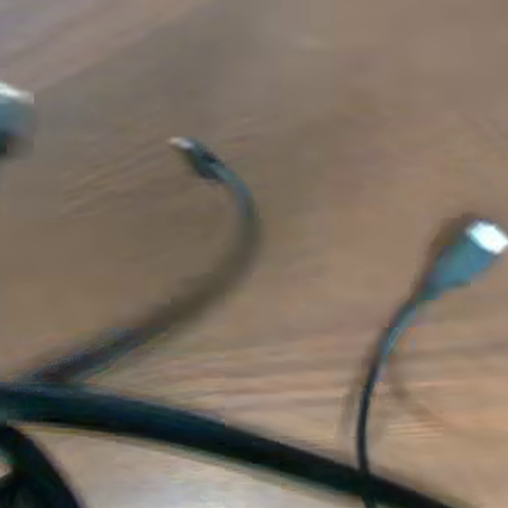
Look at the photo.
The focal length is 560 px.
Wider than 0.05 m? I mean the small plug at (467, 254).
No
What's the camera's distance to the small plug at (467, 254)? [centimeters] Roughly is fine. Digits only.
30
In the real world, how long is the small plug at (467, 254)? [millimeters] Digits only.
54
